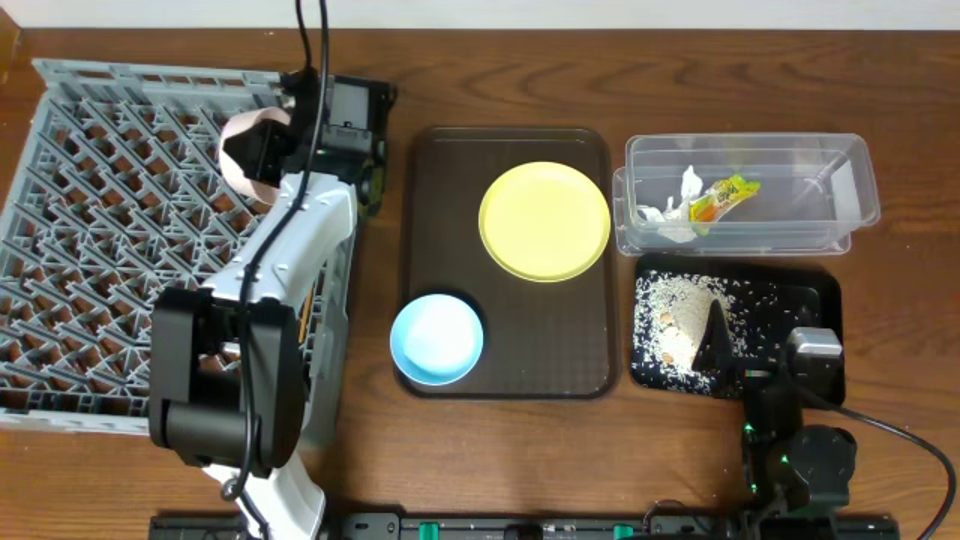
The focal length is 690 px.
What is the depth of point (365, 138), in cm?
67.8
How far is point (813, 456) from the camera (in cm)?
59.2
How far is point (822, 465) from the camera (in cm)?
58.9
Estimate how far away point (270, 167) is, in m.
0.729
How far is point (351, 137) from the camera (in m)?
0.679
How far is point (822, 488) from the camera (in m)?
0.580
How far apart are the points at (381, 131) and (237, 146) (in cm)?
19.8
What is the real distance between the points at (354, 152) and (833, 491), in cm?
53.2
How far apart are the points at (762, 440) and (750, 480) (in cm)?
4.1
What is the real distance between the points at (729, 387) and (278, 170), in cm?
52.8
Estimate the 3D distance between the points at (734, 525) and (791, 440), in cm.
15.3
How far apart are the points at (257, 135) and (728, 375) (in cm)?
56.7
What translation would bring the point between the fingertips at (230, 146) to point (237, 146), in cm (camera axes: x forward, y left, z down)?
-1.0, -1.2, 0.2
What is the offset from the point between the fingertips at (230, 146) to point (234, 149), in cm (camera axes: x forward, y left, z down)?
-1.3, -1.0, 0.6
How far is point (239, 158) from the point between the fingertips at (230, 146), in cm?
3.3
